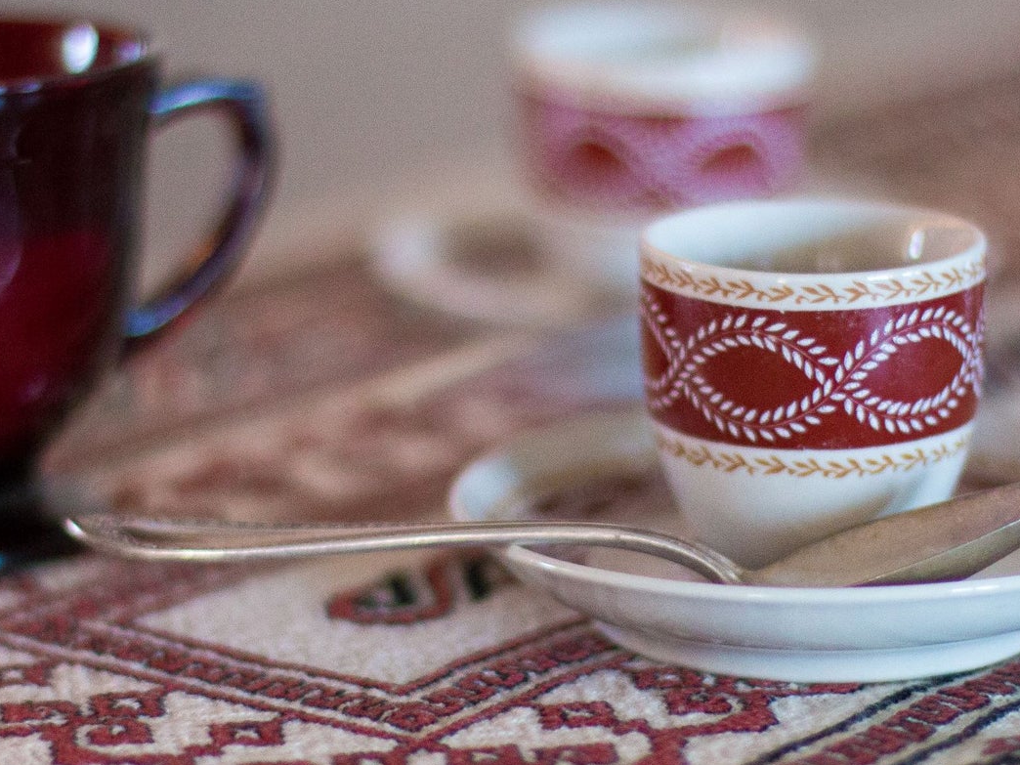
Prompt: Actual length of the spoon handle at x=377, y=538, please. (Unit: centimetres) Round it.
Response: ~10 cm

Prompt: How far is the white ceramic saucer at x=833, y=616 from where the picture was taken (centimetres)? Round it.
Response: ~48 cm

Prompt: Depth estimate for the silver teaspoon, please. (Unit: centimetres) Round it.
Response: ~50 cm

